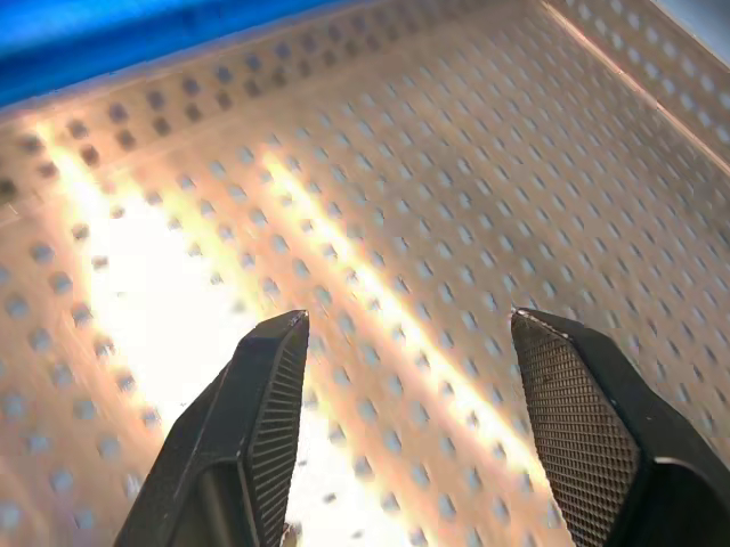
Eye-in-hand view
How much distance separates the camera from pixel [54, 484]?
0.143 meters
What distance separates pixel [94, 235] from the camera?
0.184 meters
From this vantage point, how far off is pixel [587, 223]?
0.255 meters
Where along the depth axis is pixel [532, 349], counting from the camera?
0.092 meters
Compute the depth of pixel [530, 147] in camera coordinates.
0.270 meters
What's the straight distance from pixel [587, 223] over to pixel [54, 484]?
0.272 meters
